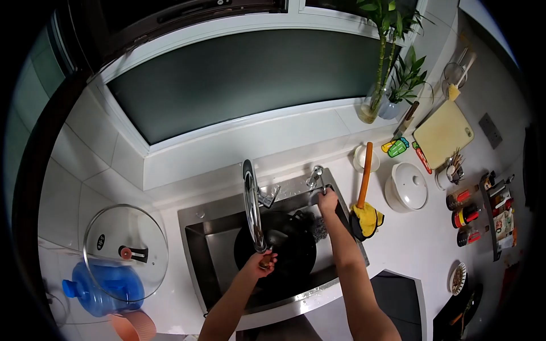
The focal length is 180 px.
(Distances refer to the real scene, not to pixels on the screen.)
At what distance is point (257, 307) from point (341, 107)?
32.60 inches

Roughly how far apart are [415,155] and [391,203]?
16.25 inches

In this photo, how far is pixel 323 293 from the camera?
0.479 meters

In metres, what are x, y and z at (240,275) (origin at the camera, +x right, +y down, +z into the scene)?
(-0.077, 0.290, 0.403)

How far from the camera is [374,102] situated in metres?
0.579

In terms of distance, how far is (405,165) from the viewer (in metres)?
0.562

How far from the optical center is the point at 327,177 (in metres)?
0.692

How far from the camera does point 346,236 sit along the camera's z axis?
42.2 cm

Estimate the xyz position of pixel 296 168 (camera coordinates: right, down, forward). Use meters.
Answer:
(0.110, 0.003, 0.697)

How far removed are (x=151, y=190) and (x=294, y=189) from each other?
0.538m

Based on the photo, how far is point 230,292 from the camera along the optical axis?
1.156 feet

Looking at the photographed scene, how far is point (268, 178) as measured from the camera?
67.5 centimetres

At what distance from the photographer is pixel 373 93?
0.566m

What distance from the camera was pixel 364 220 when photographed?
558mm

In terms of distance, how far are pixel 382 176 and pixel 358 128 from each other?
0.840ft

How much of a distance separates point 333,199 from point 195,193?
0.495 metres

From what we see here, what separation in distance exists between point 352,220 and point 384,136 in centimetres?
49.2

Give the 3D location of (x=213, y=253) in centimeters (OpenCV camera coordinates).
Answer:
(-25.1, 38.9, 69.7)
